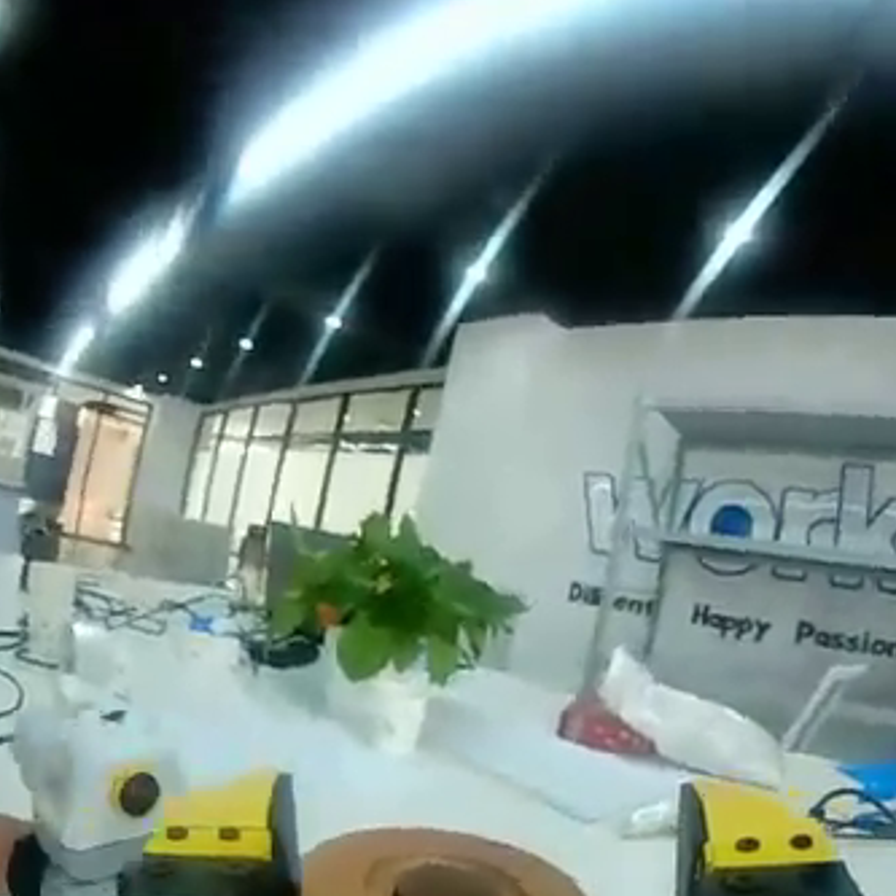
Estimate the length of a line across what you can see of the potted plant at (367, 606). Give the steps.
Actual size ≈ 29.1 cm
Endpoints: (309, 558), (450, 674)
Size in pixels = √((450 - 309)² + (674 - 558)²) = 183 px
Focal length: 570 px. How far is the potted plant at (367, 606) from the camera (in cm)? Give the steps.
Distance from the camera = focal length · actual size / size in pixels = 570 · 29.1 / 183 = 90.6 cm
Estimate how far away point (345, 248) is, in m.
3.330
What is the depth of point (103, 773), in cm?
38.2
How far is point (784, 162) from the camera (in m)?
2.060
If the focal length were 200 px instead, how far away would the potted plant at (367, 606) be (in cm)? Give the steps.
Distance from the camera = focal length · actual size / size in pixels = 200 · 29.1 / 183 = 31.8 cm
